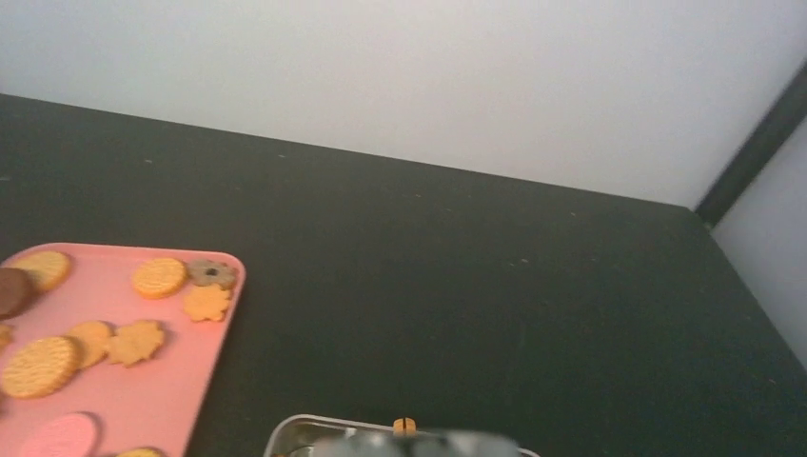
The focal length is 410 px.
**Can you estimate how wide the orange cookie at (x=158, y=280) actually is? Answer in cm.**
The orange cookie at (x=158, y=280): about 4.8 centimetres.

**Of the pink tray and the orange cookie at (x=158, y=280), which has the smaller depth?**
the pink tray

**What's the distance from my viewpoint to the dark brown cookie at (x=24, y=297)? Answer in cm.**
Its depth is about 34.7 centimetres.

